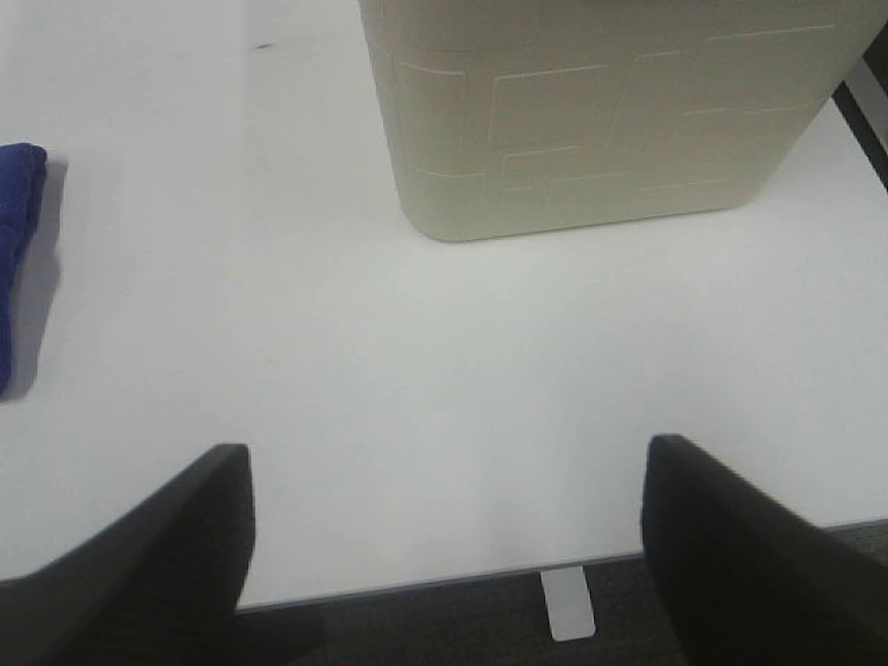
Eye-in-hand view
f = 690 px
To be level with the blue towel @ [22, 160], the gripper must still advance 294 millimetres.
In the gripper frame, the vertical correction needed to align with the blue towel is 11 millimetres up.
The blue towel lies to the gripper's left.
